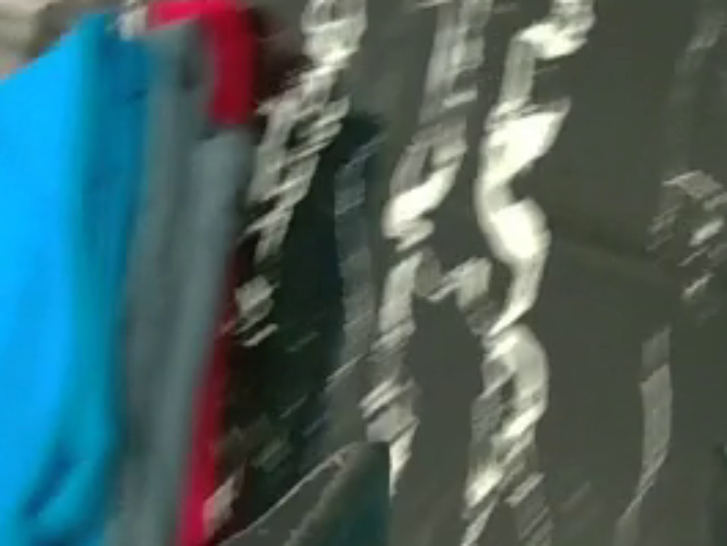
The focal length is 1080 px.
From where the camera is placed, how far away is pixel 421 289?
1.069ft

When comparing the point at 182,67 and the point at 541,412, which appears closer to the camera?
the point at 541,412

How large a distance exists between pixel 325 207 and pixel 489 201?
80 mm

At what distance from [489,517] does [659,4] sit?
14.3 centimetres

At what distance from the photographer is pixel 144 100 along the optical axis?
39.1 centimetres

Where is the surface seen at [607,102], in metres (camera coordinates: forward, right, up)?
(0.280, 0.064, 0.045)

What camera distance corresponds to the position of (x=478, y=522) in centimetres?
29.0

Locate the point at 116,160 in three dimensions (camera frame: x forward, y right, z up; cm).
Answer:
(38.5, -8.1, 3.8)

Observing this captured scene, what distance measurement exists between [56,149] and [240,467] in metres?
0.126

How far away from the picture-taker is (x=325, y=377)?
356 millimetres

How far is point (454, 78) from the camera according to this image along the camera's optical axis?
332mm

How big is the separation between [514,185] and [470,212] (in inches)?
0.72

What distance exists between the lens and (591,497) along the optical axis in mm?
261

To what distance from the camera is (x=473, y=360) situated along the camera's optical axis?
0.303 m

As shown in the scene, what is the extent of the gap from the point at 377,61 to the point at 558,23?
8.1cm

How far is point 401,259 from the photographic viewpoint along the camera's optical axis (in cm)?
33.5

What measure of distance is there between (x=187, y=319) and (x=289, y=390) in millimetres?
47

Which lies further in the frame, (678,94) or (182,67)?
(182,67)

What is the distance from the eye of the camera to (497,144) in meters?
0.311

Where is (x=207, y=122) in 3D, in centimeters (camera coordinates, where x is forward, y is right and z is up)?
(40.2, -5.4, 5.3)
